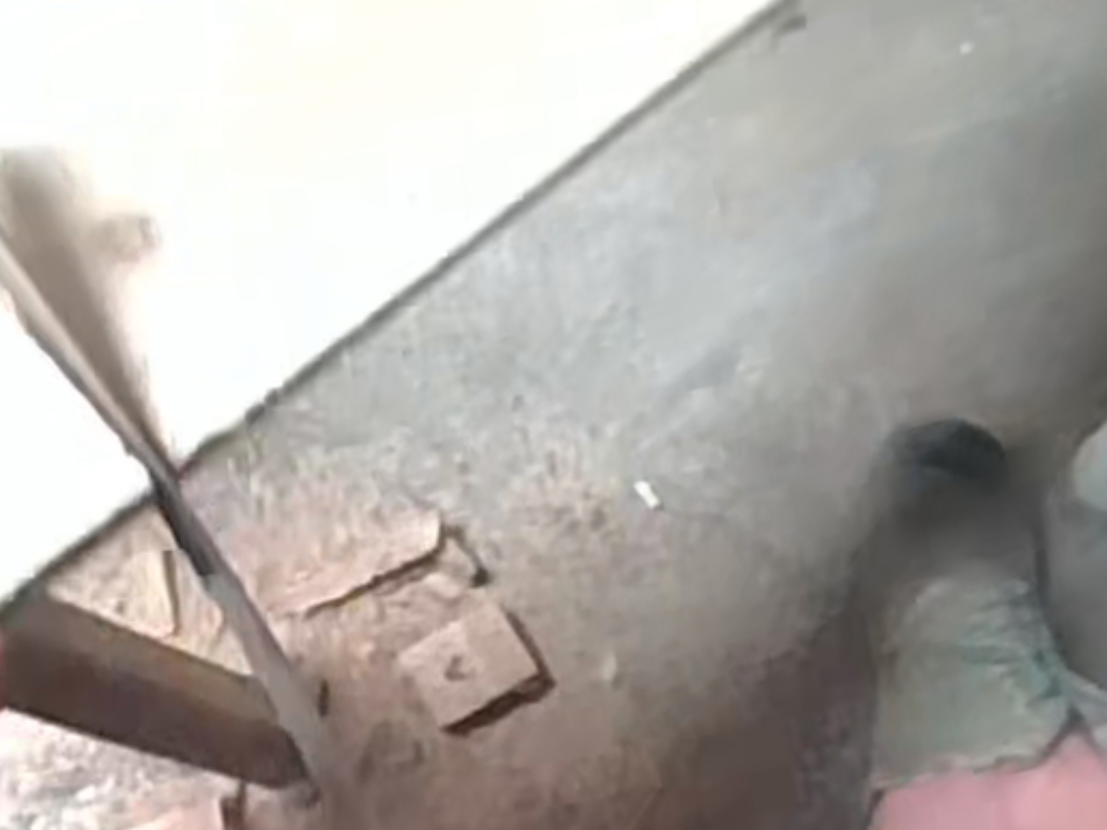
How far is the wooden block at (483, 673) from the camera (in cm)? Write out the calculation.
Opposite edges: (422, 703), (528, 637)
Real span ≈ 6.2 cm
Span in the image = √((528 − 422)² + (703 − 637)²) = 125 px
Focal length ≈ 1630 px
Depth = focal length × real span / span in the image = 1630 × 6.2 / 125 = 80.8 cm
